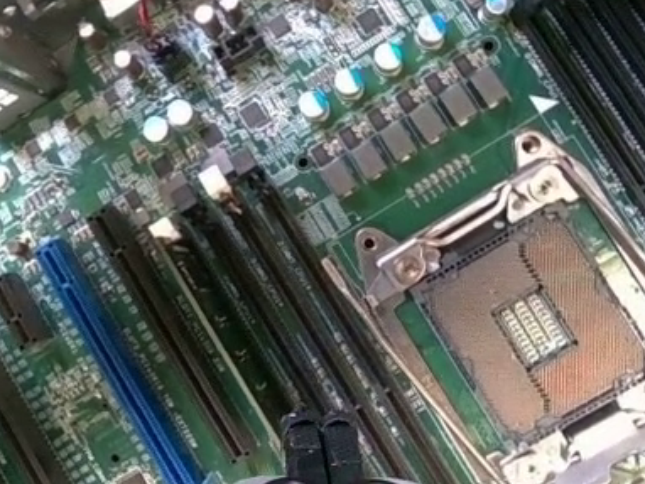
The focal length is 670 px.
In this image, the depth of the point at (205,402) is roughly 199 mm.
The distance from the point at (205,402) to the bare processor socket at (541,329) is 103 mm.
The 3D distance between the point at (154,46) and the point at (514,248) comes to 122 mm.
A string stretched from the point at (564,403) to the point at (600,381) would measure 12 mm.
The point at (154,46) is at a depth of 191 mm.
